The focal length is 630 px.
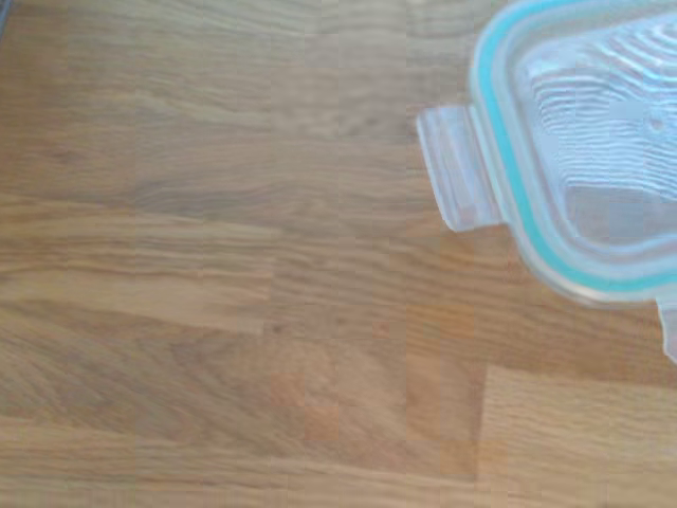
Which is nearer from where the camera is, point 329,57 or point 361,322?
point 361,322

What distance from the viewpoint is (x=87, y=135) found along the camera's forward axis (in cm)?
30.6

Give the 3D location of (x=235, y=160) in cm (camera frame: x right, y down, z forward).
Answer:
(-5.3, -4.6, 30.2)

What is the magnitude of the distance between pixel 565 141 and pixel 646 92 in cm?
4.7

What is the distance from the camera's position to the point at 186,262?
0.955 ft

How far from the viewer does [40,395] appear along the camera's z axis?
280 millimetres

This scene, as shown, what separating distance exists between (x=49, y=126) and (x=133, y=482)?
0.170 meters

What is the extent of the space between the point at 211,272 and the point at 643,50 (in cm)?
23.4

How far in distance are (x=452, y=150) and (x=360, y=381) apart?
0.116 metres

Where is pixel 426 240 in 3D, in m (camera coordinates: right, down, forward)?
(0.037, -0.008, 0.291)

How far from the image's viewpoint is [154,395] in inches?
10.97

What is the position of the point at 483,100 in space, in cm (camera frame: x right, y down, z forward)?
(6.6, -7.6, 30.6)

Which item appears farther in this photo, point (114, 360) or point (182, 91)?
point (182, 91)

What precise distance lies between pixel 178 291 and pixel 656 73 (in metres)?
0.249

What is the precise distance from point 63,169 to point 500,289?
211 millimetres

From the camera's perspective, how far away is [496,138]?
30.2 centimetres

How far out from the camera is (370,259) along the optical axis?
0.290m

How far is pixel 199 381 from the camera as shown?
0.917 feet

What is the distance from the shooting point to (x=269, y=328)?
284mm

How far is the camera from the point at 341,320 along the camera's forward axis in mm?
284
